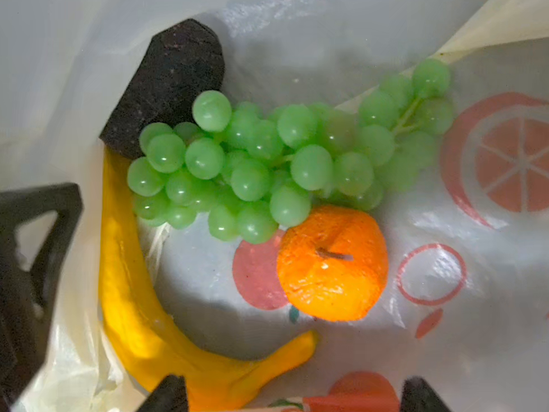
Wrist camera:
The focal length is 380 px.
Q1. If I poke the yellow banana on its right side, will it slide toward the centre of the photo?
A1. no

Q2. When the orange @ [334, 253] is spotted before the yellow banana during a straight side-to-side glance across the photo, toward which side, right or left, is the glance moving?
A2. left

